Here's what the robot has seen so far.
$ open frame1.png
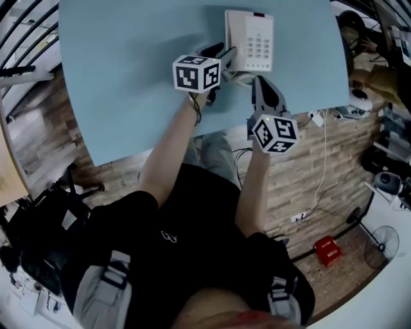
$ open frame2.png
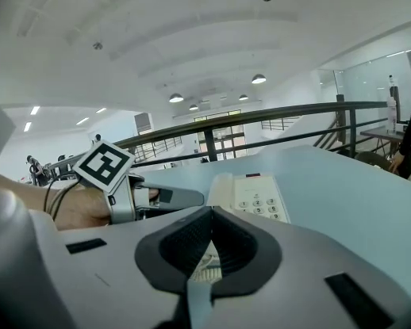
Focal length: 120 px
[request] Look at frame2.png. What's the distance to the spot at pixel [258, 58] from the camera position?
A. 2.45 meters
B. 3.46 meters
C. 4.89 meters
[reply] B. 3.46 meters
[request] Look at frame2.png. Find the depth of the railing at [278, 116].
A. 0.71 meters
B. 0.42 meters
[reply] A. 0.71 meters
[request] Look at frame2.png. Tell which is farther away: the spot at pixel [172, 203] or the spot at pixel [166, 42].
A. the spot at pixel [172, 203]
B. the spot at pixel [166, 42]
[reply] B. the spot at pixel [166, 42]
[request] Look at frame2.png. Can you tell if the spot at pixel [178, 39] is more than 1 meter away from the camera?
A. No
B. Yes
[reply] B. Yes
